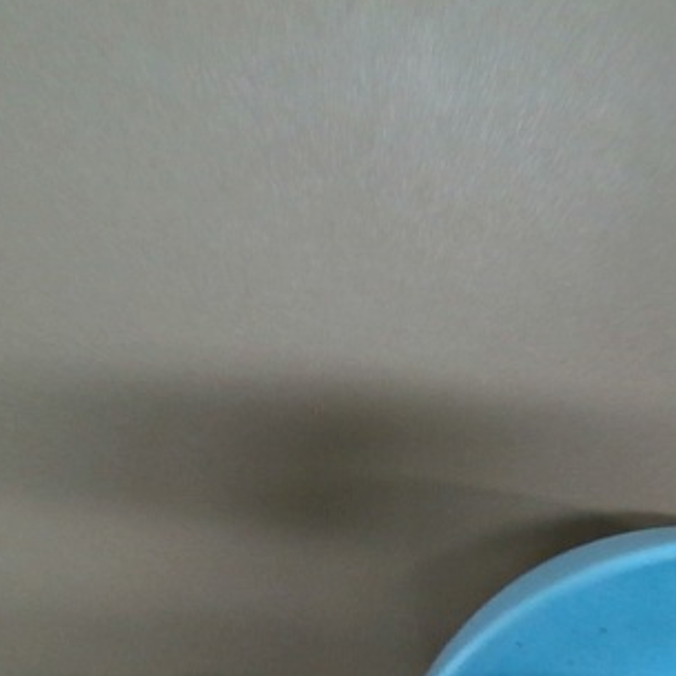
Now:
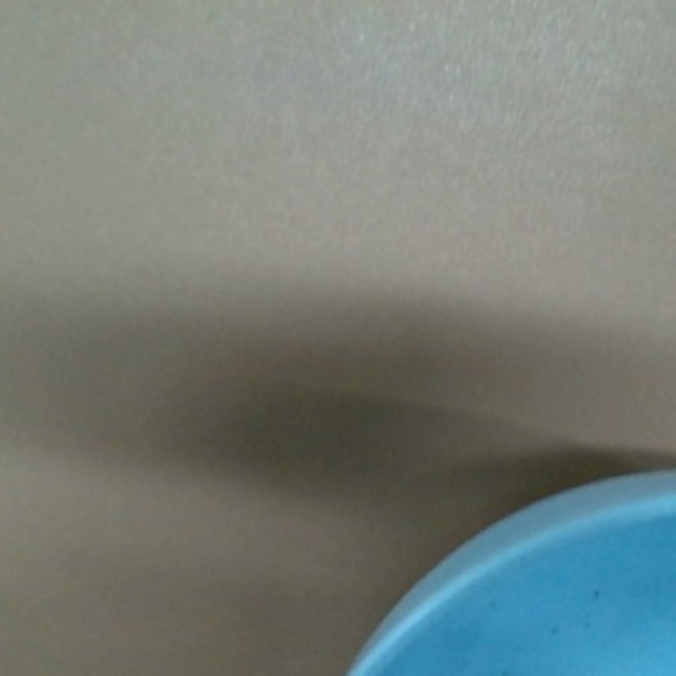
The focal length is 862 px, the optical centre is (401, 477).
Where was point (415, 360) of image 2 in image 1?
[445, 449]
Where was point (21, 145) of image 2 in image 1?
[129, 299]
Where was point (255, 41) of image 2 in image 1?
[312, 213]
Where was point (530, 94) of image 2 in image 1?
[526, 241]
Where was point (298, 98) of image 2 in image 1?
[346, 254]
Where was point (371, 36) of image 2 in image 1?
[401, 205]
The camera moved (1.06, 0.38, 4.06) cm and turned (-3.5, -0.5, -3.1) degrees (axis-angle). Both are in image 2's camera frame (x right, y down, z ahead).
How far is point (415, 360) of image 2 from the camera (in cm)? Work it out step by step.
Same point in image 1: (445, 449)
Lens distortion: small
Without the rotation = (445, 449) rotated by (3.5, 0.5, 3.1) degrees = (456, 399)
Parallax in x = 456 - 415 = 41 px
Pixels from centre = 456 - 401 = 55 px
Depth = (focal length · move right - pixels from centre · move ahead) / parallax = (862 · 1.06 - 55 · 4.06) / 41 = (913.72 - 223.3) / 41 = 690.42 / 41 = 16.8 cm
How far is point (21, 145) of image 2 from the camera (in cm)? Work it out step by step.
Same point in image 1: (129, 299)
Lens distortion: small
Without the rotation = (129, 299) rotated by (3.5, 0.5, 3.1) degrees = (145, 229)
Parallax in x = 145 - 21 = 124 px
Pixels from centre = 145 - 401 = -256 px
Depth = (focal length · move right - pixels from centre · move ahead) / parallax = (862 · 1.06 - (-256) · 4.06) / 124 = (913.72 - (-1039.36)) / 124 = 1953.08 / 124 = 15.8 cm
